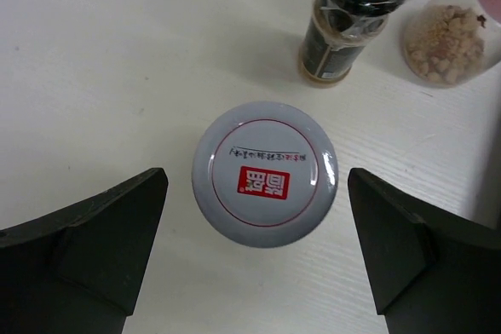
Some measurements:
The distance from the fingertips to the small black-capped bottle at (354,7) is 0.085 metres.
To reach the pink-capped bottle at (473,24), the hand has to go right.
The approach-axis offset between the TCP and the pink-capped bottle at (473,24) is 0.085 metres.
Compared with the fingertips, the grey-lidded jar at (263,174) sits off to the side by 0.004 metres right.
